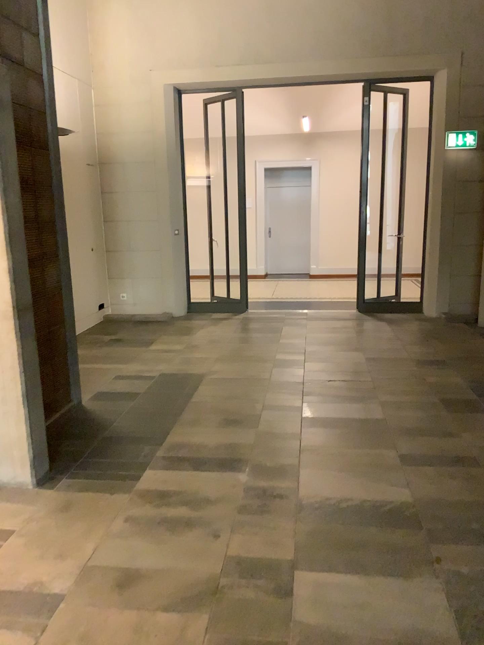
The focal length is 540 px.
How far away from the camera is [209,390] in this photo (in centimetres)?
452

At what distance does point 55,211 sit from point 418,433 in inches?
117

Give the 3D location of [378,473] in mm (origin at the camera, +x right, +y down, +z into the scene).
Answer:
(779, 900, 3053)

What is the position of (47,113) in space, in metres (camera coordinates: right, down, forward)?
(-1.36, -1.43, 3.79)

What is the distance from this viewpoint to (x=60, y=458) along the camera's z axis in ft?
11.0

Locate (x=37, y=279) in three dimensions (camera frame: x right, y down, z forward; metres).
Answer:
(-1.44, -0.25, 3.81)

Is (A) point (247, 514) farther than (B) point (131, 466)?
No

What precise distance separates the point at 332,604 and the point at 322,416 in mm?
1895

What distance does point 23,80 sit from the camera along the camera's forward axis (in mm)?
3574

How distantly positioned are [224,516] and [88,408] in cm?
188

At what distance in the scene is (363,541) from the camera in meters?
2.44

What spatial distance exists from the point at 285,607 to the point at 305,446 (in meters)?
1.42

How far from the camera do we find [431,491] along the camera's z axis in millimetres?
2857

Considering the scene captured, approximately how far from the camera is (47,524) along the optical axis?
265 cm

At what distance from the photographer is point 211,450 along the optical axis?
3404 millimetres

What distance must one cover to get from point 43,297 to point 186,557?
2.24 m

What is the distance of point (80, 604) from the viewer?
6.92 ft

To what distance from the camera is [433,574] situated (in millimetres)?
2223

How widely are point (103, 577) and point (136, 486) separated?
2.44 ft
